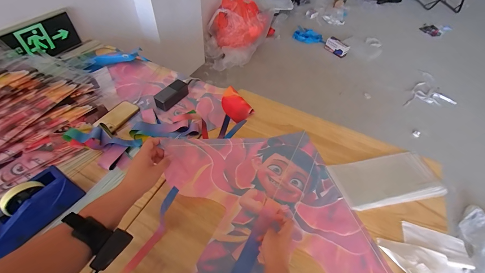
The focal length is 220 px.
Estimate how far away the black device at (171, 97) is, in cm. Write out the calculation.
Edges: (156, 106), (186, 83)
True span ≈ 14.8 cm
Span in the image = √((186 - 156)² + (106 - 83)²) = 38 px
Depth = focal length · true span / span in the image = 220 · 14.8 / 38 = 85.7 cm
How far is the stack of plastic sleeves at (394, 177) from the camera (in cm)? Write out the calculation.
Edges: (327, 166), (446, 192)
True span ≈ 39.4 cm
Span in the image = √((446 - 327)² + (192 - 166)²) = 122 px
Depth = focal length · true span / span in the image = 220 · 39.4 / 122 = 71.0 cm
